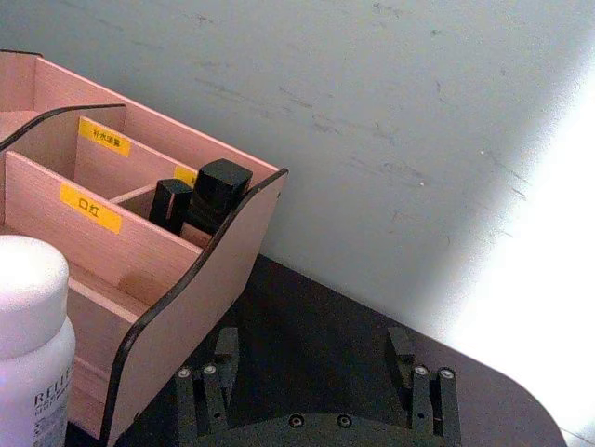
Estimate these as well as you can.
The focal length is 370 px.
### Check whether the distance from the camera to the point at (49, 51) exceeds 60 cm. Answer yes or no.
No

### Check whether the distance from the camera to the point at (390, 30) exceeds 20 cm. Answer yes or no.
Yes

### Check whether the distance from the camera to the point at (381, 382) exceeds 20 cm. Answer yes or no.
Yes

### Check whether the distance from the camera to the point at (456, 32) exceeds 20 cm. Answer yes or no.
Yes

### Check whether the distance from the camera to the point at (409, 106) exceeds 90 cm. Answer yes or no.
No

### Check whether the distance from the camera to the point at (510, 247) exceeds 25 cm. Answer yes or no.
Yes

